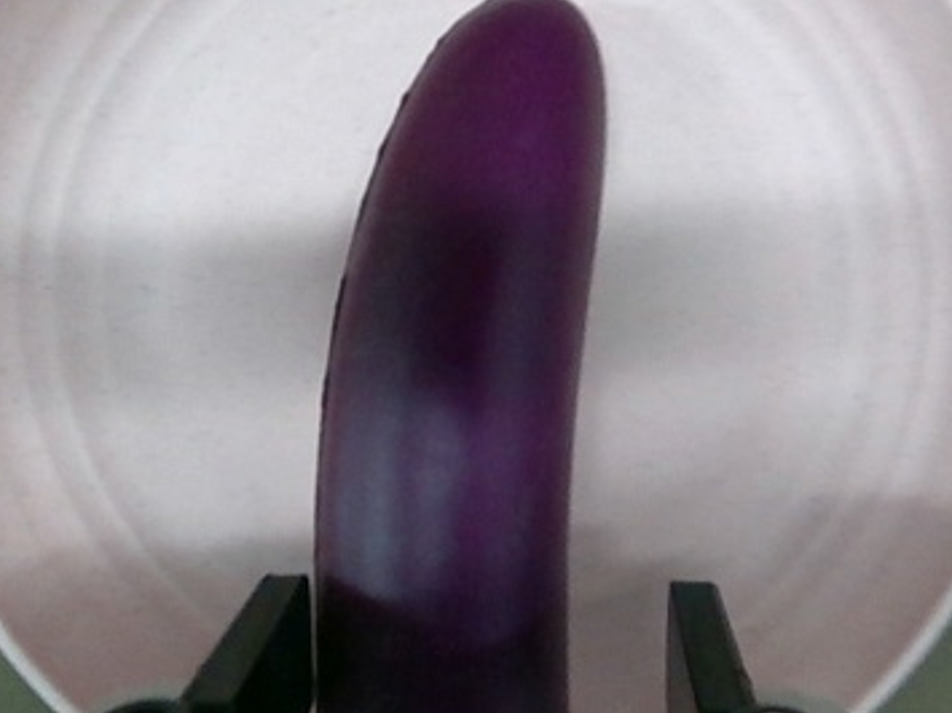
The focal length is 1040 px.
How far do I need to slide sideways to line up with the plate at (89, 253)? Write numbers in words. left eight centimetres
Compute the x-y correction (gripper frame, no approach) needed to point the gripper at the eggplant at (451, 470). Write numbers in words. left zero centimetres, then up three centimetres
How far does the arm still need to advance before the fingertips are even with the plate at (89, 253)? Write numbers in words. three centimetres
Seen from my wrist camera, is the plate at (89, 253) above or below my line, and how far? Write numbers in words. up six centimetres
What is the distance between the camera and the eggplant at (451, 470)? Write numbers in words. fourteen centimetres
